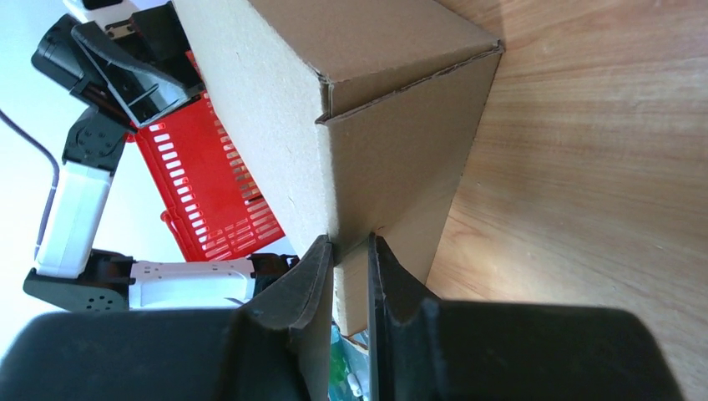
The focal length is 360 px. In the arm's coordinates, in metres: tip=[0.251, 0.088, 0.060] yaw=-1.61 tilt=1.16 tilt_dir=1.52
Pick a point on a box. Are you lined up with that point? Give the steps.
Box: at (347, 81)
Going straight down, the gripper lands at: (412, 213)
Offset right in the picture ≈ 0.005 m (measured parallel to the ground, though from here the point appears left of the landing spot)
Offset up in the picture ≈ 0.075 m
Picture right, in the arm's axes = (cos(yaw), sin(yaw)) = (cos(-1.61), sin(-1.61)) = (-0.039, -0.999)
Picture up, in the arm's axes = (-sin(yaw), cos(yaw)) = (0.999, -0.039)
Move = offset right × picture right + offset up × picture up = 0.005 × (-0.039, -0.999) + 0.075 × (0.999, -0.039) = (0.075, -0.008) m
New position = tip + move = (0.251, 0.088) + (0.075, -0.008) = (0.326, 0.080) m
Length of the move = √(0.075² + (-0.008)²) = 0.075 m
Lined up (within 0.02 m)? 0.075 ≥ 0.02, so no
